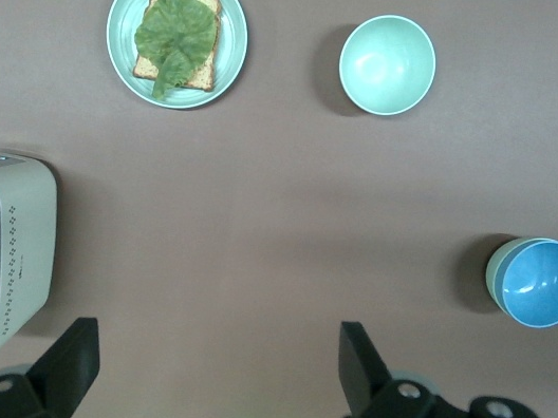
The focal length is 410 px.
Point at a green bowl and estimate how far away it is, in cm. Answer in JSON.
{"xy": [386, 68], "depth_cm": 60.8}
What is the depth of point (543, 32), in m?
0.62
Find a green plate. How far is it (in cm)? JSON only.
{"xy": [126, 16], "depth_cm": 58.4}
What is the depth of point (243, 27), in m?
0.58
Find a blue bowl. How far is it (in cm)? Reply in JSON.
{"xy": [536, 279], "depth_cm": 65.4}
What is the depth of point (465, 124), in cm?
63.5
